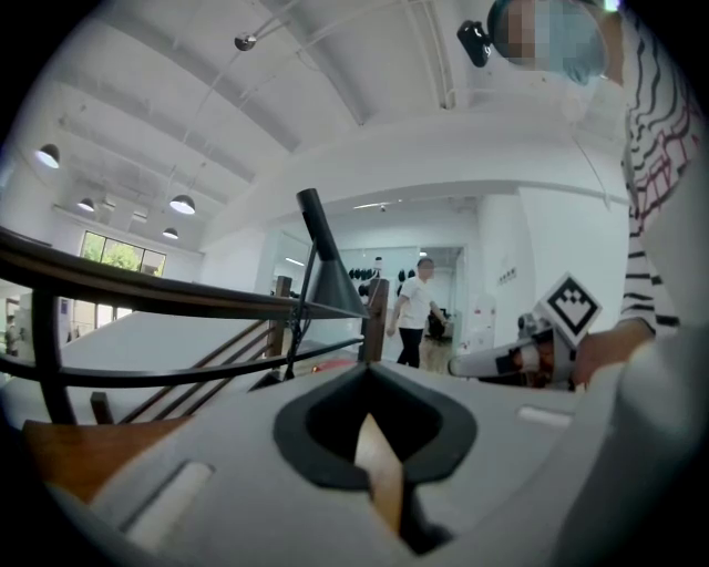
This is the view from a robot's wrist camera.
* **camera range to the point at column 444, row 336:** 5.74 meters.
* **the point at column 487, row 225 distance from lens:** 2.26 meters.
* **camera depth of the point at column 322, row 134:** 2.37 meters.
